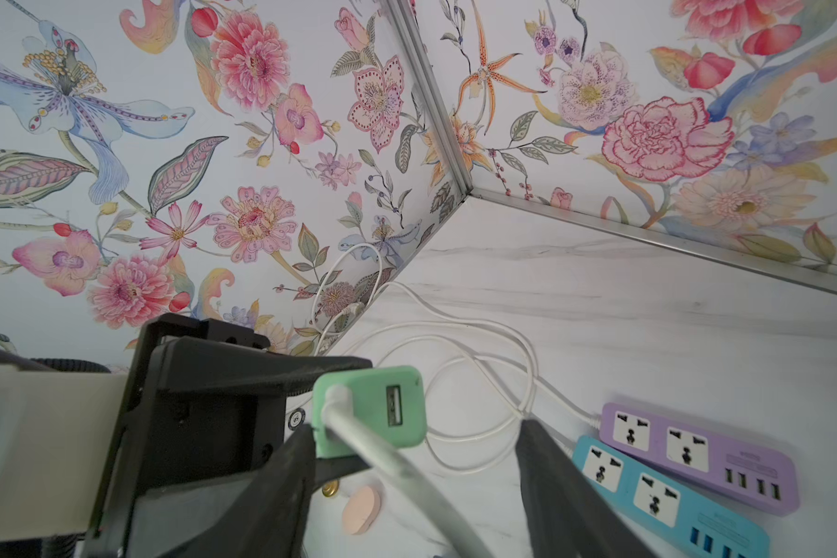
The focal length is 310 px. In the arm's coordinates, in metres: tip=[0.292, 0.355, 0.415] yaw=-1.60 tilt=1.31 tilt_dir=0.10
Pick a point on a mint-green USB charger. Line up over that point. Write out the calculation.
Mint-green USB charger: at (382, 411)
Where the gripper would land: (413, 445)
Error right in the image ≈ -0.010 m
Error up in the image ≈ 0.011 m
Image right, in the arm's axes = (cos(yaw), sin(yaw)) = (cos(-1.60), sin(-1.60)) = (-0.029, -1.000)
Image up, in the arm's axes = (-sin(yaw), cos(yaw)) = (1.000, -0.029)
Move = error right × image right + error up × image up = -0.010 × (-0.029, -1.000) + 0.011 × (1.000, -0.029) = (0.011, 0.010) m
New position = tip + move = (0.292, 0.355) + (0.011, 0.010) = (0.303, 0.365) m
Length of the move = √(0.011² + 0.010²) = 0.015 m
Lined up to begin with (within 0.02 m)? 0.015 < 0.02, so yes
